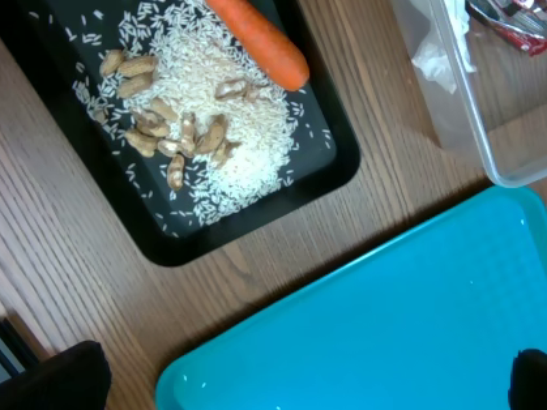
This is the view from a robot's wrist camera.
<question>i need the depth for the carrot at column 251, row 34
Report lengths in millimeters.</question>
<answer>roughly 313mm</answer>
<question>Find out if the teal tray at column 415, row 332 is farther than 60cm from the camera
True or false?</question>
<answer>false</answer>
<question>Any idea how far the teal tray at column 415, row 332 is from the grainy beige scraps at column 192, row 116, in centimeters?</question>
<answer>roughly 29.6cm</answer>
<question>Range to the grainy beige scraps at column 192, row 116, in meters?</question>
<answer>roughly 0.337m</answer>
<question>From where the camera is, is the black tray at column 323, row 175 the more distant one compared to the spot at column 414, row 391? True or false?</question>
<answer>false</answer>
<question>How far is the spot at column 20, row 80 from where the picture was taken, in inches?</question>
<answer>roughly 12.9in</answer>
